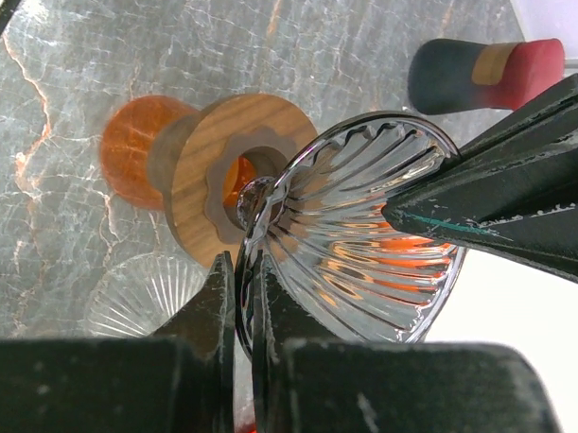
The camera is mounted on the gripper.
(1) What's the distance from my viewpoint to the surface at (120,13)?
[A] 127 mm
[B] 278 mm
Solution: [B] 278 mm
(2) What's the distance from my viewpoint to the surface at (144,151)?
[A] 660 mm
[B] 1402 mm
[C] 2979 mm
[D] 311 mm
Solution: [D] 311 mm
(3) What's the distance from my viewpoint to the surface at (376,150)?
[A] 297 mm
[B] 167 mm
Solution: [B] 167 mm
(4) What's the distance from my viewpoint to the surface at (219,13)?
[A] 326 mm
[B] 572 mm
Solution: [A] 326 mm
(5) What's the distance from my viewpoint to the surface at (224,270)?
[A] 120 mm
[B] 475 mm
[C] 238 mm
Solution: [A] 120 mm
